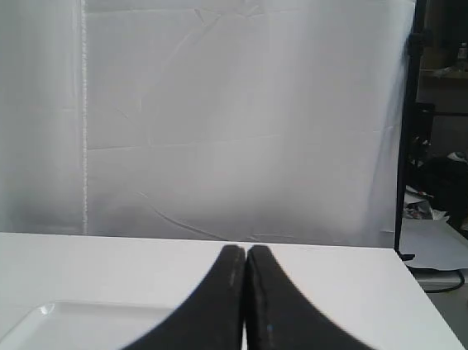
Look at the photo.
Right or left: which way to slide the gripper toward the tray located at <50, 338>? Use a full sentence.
Relative to my fingers, the tray located at <50, 338> is on my left.

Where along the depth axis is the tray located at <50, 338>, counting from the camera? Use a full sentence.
In this image, the depth of the tray located at <50, 338> is roughly 470 mm.

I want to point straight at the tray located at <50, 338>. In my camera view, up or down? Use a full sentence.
To face the tray located at <50, 338> head-on, the arm should shift in its camera frame down.

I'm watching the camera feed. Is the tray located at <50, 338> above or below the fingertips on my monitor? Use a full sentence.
In the photo, the tray located at <50, 338> is below the fingertips.

